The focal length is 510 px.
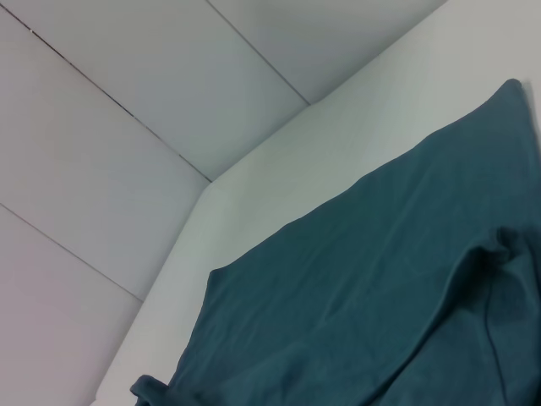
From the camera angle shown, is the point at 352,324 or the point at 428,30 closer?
the point at 352,324

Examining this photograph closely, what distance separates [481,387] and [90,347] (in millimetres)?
813

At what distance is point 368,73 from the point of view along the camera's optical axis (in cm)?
93.6

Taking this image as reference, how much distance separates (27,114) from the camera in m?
1.06

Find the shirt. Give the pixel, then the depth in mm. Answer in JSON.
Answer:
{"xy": [363, 280], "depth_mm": 513}

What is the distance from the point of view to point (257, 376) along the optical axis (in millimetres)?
547

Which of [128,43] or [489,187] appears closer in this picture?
[489,187]

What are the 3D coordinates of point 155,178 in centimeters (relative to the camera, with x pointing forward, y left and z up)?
(122.4, 28.6, 6.5)

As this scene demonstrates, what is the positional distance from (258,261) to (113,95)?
65.7 centimetres

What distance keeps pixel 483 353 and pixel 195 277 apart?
0.65 metres

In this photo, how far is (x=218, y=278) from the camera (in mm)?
817

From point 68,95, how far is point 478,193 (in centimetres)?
95.2

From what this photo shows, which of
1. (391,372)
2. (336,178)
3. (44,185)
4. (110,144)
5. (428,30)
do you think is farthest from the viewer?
(110,144)

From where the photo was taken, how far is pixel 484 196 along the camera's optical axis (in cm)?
45.7

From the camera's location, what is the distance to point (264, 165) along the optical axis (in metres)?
1.06

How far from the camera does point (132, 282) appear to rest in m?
1.08

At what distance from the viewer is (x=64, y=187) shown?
1058 mm

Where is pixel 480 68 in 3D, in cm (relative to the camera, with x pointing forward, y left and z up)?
(62.3, -24.6, 16.5)
